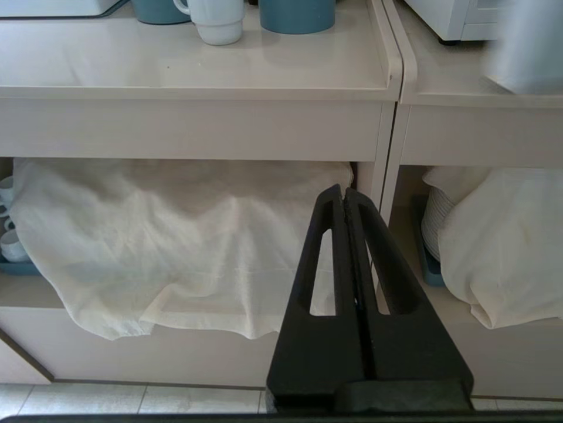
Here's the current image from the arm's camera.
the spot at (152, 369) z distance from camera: 1012mm
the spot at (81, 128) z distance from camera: 505mm
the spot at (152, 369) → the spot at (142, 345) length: 135mm
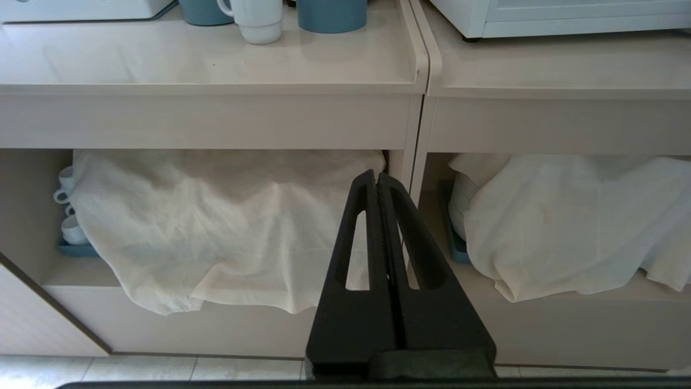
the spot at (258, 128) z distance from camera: 486mm
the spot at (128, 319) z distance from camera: 907mm
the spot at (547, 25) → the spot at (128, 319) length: 1104mm
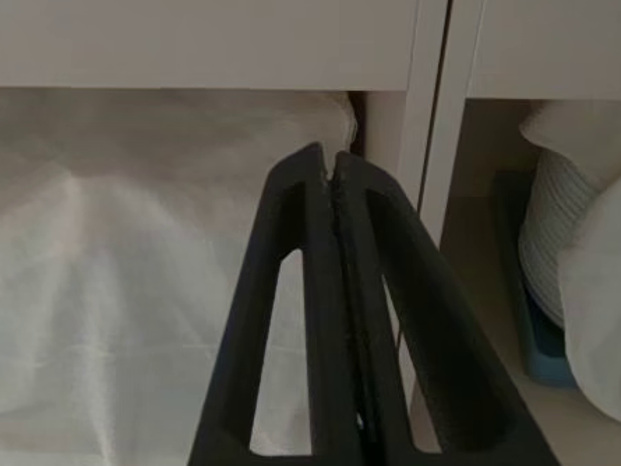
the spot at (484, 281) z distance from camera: 918mm
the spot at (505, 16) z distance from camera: 474mm
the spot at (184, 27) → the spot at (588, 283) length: 424mm
